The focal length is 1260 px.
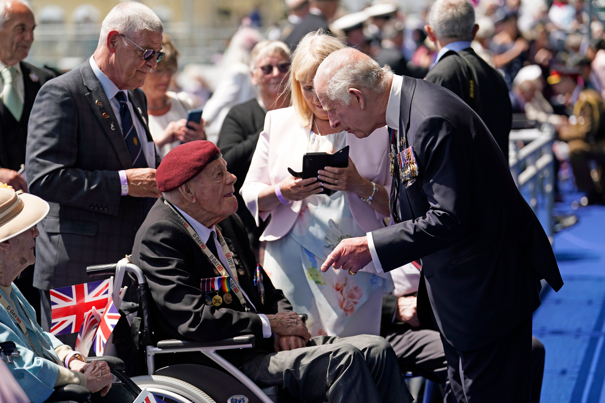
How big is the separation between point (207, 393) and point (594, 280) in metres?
7.27

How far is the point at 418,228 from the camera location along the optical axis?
4.42m

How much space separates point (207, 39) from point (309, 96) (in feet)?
116

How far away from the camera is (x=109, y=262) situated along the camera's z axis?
19.2 ft

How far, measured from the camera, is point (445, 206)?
4.32 meters

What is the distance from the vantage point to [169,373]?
493 cm

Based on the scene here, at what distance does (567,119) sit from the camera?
20266mm

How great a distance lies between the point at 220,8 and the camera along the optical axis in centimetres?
7062

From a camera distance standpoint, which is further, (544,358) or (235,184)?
(235,184)

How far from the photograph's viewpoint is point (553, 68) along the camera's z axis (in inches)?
843

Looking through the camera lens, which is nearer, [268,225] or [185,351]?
[185,351]

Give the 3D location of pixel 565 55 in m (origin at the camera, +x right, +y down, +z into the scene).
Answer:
(4.71, -2.62, 22.53)

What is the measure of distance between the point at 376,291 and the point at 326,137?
0.77m

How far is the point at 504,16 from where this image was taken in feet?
76.1

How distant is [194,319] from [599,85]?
15.9 meters

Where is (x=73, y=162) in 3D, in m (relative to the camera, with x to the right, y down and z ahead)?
(-1.02, -0.18, 5.59)

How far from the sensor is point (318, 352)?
509cm

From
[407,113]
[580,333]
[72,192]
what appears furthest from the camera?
[580,333]

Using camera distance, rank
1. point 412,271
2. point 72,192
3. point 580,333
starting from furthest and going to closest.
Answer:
point 580,333 → point 412,271 → point 72,192

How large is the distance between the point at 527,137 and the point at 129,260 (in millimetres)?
9616

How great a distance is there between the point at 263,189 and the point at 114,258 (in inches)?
30.6

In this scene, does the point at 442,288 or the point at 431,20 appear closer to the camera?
the point at 442,288

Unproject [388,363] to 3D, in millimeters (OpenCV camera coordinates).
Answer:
(354, 670, 5180)
